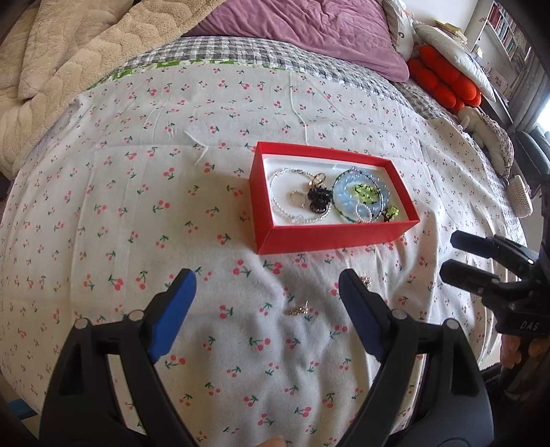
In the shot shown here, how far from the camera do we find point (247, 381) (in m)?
0.135

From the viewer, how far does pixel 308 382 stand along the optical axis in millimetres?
144

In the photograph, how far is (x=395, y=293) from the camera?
206 millimetres

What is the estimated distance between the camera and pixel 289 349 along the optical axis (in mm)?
159

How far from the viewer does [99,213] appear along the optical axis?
178 mm

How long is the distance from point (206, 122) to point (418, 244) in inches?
13.08

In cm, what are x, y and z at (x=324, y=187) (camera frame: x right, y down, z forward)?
(5.9, -3.0, 20.8)

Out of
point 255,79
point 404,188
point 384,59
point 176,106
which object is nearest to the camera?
point 404,188

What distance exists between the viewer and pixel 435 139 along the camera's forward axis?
0.399 meters

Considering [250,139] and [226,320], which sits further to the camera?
[250,139]

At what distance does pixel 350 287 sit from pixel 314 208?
0.103 m

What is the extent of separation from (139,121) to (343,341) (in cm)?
35.6

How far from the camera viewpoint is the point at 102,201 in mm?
183

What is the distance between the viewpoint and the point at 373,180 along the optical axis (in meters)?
0.207

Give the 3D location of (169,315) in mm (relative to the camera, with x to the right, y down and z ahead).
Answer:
(-41, 41, 75)

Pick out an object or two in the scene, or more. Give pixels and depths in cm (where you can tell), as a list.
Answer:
- clear bead bracelet (285, 203)
- cherry-print bedspread (103, 193): 18.8 cm
- red box (330, 237): 18.2 cm

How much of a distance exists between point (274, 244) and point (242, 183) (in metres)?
0.086

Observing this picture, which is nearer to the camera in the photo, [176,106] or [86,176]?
[86,176]
